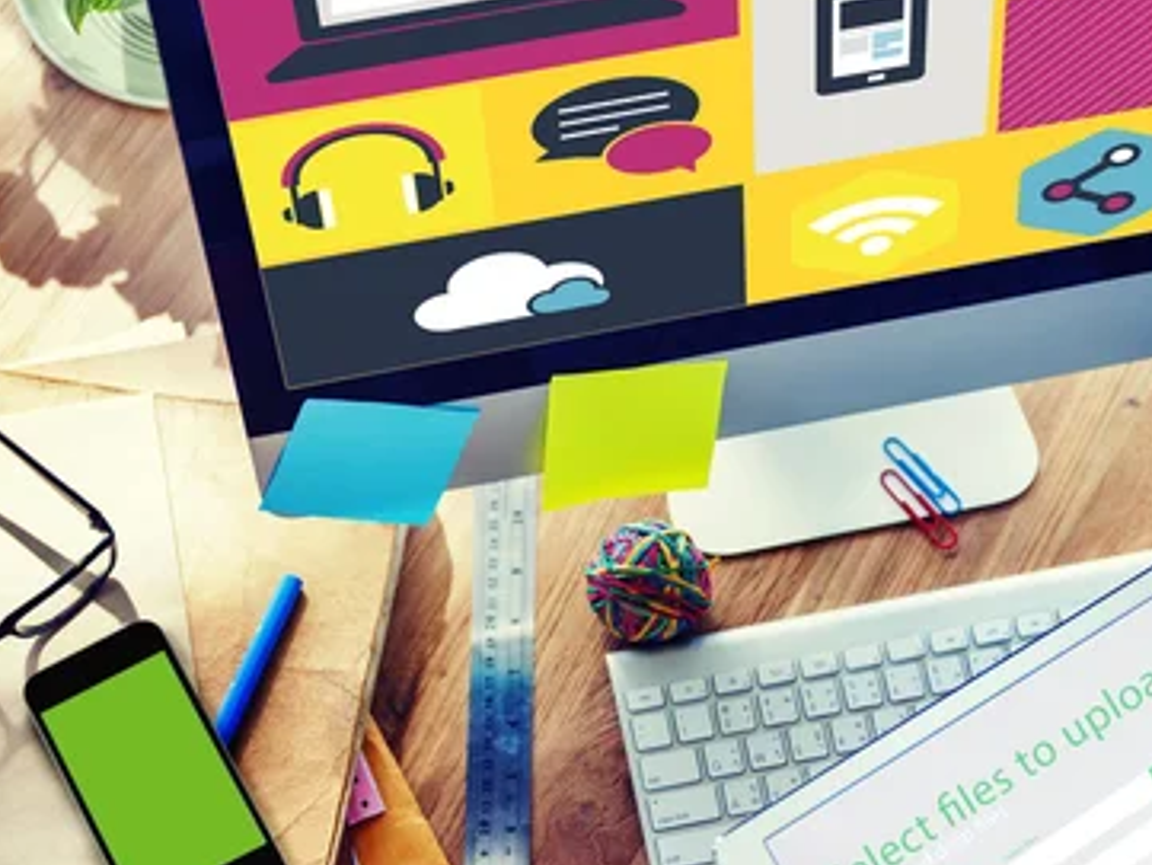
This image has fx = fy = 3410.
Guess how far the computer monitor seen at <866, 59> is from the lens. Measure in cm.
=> 127.2 centimetres
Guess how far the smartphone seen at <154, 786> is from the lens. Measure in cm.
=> 139.6 centimetres
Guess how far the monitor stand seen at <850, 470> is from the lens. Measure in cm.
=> 152.3 centimetres
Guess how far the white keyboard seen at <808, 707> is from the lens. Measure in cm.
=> 145.7 centimetres
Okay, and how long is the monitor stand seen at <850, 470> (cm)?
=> 16.6 centimetres
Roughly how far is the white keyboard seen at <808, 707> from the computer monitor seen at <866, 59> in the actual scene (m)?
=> 0.319 metres
